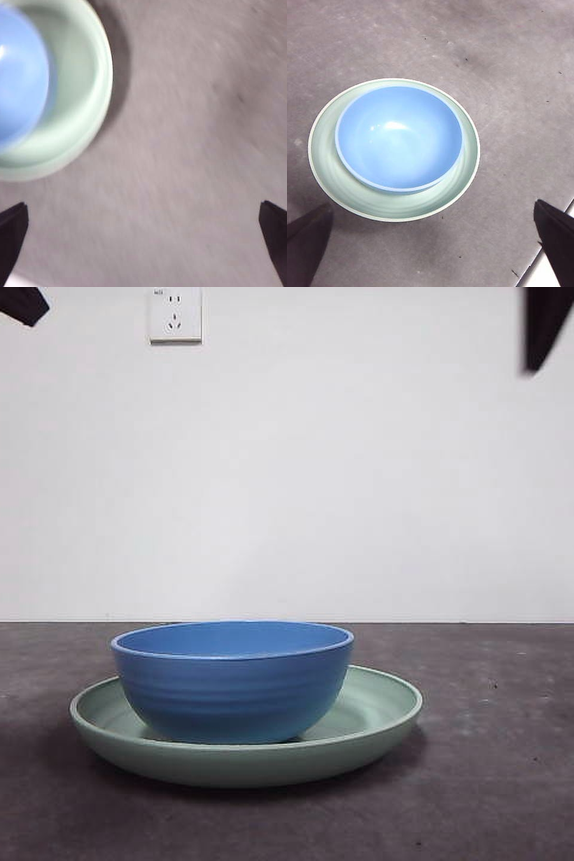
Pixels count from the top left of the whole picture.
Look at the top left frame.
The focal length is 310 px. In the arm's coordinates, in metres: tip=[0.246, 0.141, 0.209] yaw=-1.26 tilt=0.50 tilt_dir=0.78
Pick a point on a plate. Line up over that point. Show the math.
Plate: pixel (83, 67)
Spot straight below the gripper: (188, 180)
Offset right in the image ≈ -0.104 m
Offset up in the image ≈ 0.111 m
Image right, in the arm's axes = (cos(yaw), sin(yaw)) = (cos(-1.26), sin(-1.26)) = (0.306, -0.952)
Image up, in the arm's axes = (-sin(yaw), cos(yaw)) = (0.952, 0.306)
Move = offset right × image right + offset up × image up = -0.104 × (0.306, -0.952) + 0.111 × (0.952, 0.306) = (0.074, 0.133) m
New position = tip + move = (0.246, 0.141) + (0.074, 0.133) = (0.320, 0.274) m
Length of the move = √(0.074² + 0.133²) = 0.152 m
Lined up before the move (within 0.02 m)? 0.152 ≥ 0.02, so no
